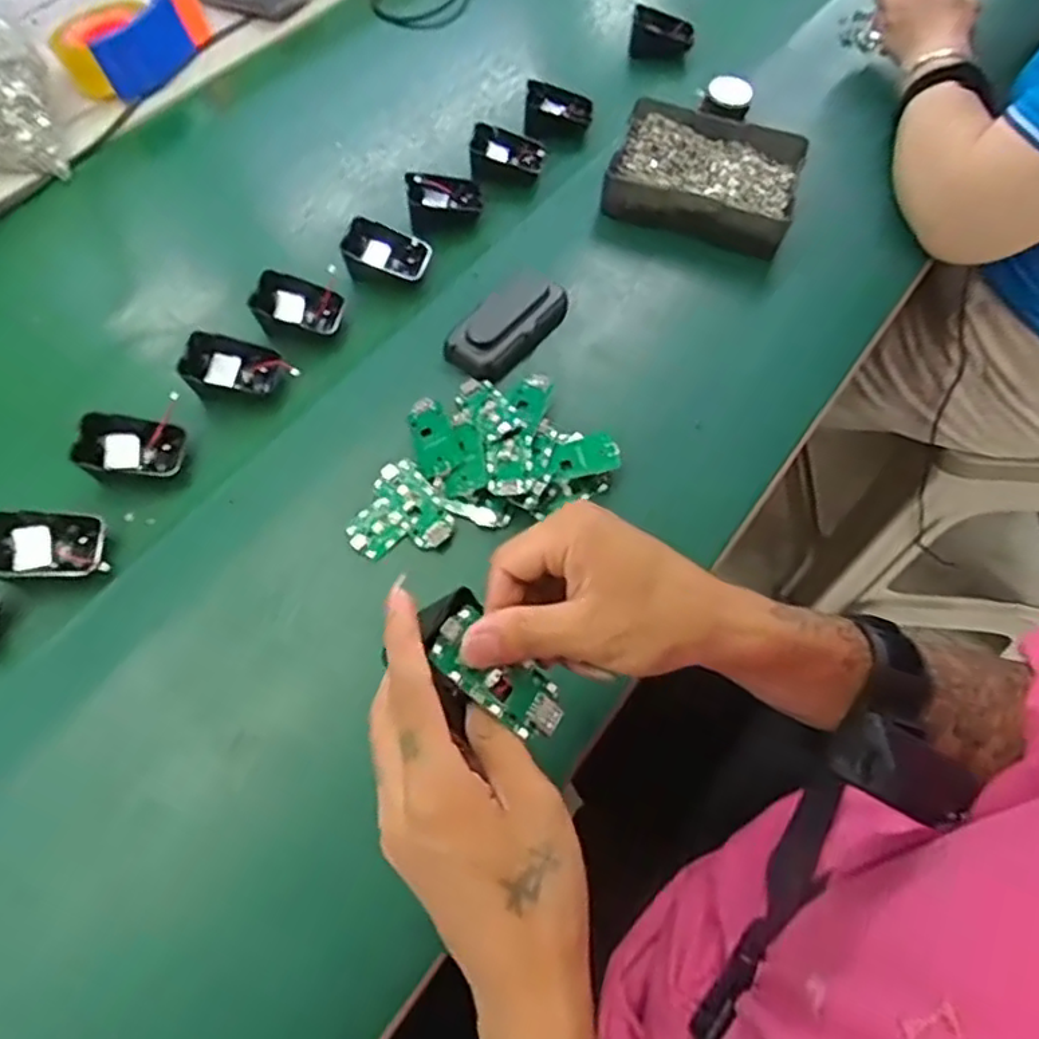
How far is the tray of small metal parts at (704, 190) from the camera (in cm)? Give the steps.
Edges: (614, 154), (795, 202)
True span ≈ 16.6 cm
Apparent span = sqrt((795 - 614)^2 + (202 - 154)^2) = 187 px
Focal length ≈ 750 px
Distance = focal length * true span / apparent span = 750 * 16.6 / 187 = 66.6 cm
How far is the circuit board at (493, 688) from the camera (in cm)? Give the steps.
Edges: (439, 624), (554, 733)
True span ≈ 7.0 cm
Apparent span = sqrt((554 - 439)^2 + (733 - 624)^2) = 158 px
Distance = focal length * true span / apparent span = 750 * 7.0 / 158 = 33.2 cm
